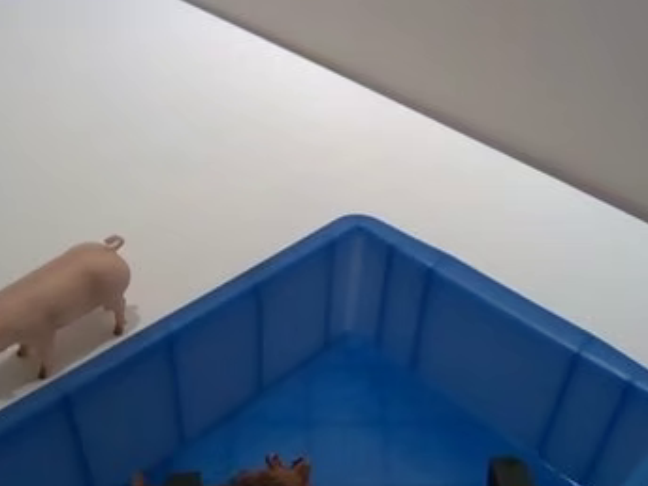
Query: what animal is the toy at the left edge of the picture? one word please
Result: pig
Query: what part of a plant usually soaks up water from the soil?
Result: the roots
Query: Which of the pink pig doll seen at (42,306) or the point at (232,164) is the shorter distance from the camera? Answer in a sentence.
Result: Of the pink pig doll seen at (42,306) and the point at (232,164), the one in front from the camera's view is the pink pig doll seen at (42,306).
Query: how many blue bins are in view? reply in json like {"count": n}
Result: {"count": 1}
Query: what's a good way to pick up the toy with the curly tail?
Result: grip it gently around the body
